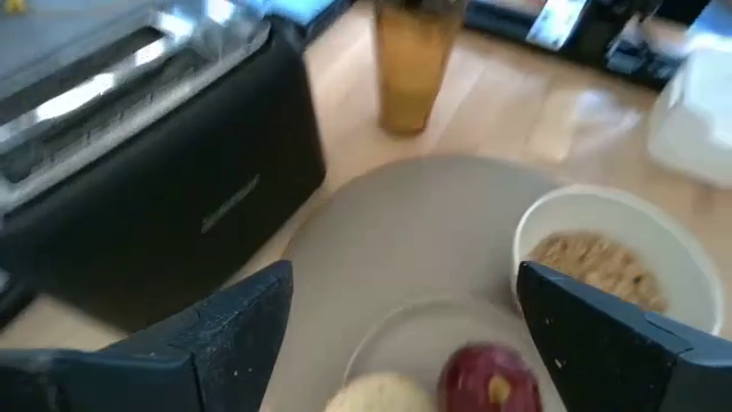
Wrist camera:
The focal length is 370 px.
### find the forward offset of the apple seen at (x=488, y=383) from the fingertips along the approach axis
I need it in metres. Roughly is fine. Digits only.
0.09

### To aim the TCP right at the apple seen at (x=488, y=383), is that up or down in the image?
down

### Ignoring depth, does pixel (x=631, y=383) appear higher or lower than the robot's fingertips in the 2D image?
lower

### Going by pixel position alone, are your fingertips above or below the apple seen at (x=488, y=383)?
above

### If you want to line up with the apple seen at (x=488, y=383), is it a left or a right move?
right

